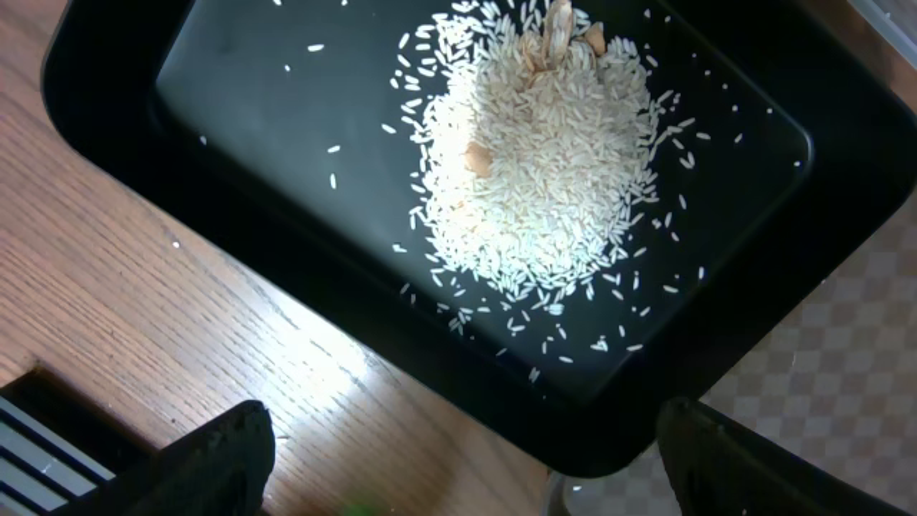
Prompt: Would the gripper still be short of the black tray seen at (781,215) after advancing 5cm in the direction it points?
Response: Yes

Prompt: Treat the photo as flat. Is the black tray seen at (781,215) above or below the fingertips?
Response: Above

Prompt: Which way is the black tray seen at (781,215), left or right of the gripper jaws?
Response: right

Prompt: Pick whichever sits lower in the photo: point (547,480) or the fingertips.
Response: Point (547,480)

